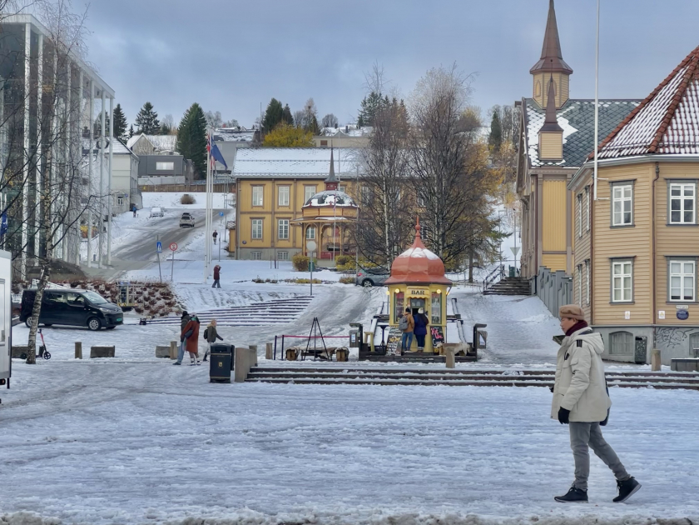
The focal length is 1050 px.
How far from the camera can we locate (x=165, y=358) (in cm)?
3369

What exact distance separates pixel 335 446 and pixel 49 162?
20.0 meters

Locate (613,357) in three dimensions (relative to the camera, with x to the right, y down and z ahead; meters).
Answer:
(9.09, 3.28, 36.03)

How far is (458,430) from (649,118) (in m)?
24.7

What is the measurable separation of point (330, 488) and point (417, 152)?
1594 inches

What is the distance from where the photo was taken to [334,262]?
75812 mm

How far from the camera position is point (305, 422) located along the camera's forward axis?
54.6ft

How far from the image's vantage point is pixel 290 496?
33.0 ft

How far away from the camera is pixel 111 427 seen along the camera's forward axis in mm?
15734

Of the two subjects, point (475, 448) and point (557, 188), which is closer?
point (475, 448)

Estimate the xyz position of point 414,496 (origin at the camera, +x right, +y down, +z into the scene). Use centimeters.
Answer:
(62, 223, 1001)

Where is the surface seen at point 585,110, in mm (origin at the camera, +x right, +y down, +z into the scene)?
(12589, -8104, 55906)

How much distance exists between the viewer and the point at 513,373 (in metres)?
26.5

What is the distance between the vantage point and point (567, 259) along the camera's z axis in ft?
171

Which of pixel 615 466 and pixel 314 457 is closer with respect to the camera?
pixel 615 466

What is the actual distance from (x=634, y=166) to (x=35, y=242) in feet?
97.5

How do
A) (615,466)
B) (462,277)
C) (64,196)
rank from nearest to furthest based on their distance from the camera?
(615,466), (64,196), (462,277)

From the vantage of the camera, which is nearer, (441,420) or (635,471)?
(635,471)

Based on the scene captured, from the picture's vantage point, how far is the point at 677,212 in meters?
35.4

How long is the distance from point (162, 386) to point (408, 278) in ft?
37.8

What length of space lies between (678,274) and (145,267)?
4122 centimetres

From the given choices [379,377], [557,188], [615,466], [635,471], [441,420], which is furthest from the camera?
[557,188]

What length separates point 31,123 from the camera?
31.1 m
